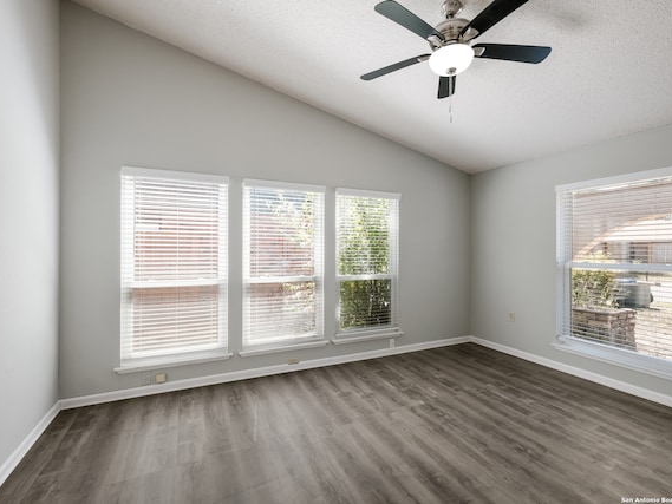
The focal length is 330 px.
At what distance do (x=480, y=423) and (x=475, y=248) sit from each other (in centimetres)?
297

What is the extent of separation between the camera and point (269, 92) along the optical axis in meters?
3.85

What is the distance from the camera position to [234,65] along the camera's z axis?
11.7 ft

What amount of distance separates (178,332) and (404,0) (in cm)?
349

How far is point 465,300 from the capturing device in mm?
5115

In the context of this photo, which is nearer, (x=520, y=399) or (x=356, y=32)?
(x=356, y=32)

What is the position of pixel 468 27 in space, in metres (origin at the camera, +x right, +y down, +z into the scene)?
(0.78, -1.32, 1.91)

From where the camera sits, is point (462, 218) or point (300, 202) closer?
point (300, 202)

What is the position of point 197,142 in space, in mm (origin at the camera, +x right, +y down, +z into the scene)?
(-1444, -1151, 3496)

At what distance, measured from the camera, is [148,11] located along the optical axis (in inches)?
118

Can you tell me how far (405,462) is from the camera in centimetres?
223

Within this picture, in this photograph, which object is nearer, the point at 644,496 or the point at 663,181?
the point at 644,496

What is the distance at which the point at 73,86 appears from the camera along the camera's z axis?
10.0 ft

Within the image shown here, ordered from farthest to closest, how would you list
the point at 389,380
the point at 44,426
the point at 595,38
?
1. the point at 389,380
2. the point at 44,426
3. the point at 595,38

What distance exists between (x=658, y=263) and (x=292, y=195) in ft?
12.5

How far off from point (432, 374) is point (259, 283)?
2261 millimetres

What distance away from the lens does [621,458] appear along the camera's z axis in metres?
2.21

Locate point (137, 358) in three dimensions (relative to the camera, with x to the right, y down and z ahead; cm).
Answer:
(-193, 104, 327)

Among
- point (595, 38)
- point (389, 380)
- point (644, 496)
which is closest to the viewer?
point (644, 496)

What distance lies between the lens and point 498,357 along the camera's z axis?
4.38m

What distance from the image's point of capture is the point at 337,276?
4.18m

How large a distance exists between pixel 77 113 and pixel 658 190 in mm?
5491

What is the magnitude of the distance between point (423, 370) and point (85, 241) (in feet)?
12.4
